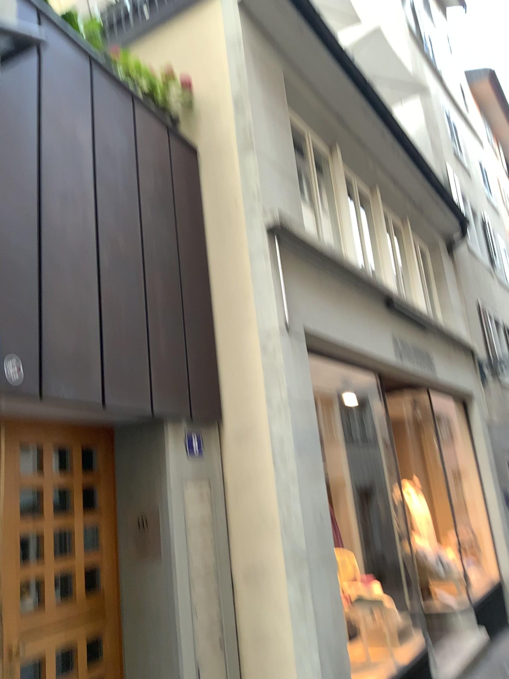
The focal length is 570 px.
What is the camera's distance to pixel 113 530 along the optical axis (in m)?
3.52

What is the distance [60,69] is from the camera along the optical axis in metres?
3.28

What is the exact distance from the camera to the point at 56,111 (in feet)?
10.4

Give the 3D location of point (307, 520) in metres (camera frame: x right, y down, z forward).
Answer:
(0.34, 1.20, 3.75)

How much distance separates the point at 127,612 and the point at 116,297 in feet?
6.13

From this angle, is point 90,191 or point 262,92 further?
point 262,92

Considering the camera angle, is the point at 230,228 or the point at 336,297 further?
the point at 336,297

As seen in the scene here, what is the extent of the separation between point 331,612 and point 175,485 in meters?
1.28

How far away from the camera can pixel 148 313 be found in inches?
140

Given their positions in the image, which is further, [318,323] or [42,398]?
[318,323]

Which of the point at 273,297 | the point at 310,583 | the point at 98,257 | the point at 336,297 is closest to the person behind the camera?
the point at 98,257

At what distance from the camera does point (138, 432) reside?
3615mm

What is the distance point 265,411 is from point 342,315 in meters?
1.36

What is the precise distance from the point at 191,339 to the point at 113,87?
1.76m

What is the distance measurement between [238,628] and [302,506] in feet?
2.93

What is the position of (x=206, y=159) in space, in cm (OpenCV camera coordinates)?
(-40, -147, 468)

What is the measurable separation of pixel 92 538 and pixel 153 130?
2.81 meters

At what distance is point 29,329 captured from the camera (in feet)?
8.63

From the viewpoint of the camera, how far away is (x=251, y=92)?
483cm

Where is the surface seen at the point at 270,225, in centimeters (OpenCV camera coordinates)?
(11, -87, 439)

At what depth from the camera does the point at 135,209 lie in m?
3.67

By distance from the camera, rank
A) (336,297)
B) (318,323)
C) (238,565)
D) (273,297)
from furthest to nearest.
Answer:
1. (336,297)
2. (318,323)
3. (273,297)
4. (238,565)

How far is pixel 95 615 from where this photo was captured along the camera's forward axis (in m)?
3.28
